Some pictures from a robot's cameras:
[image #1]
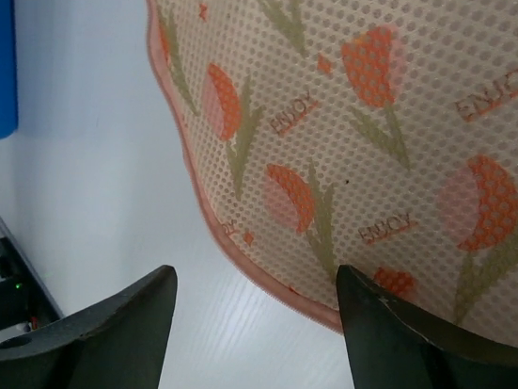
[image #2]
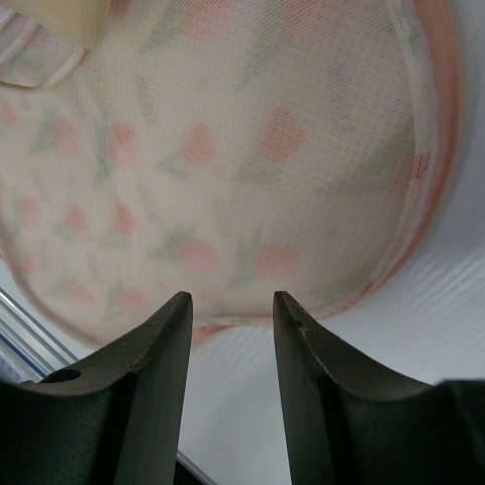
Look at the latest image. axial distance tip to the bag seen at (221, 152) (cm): 6.2
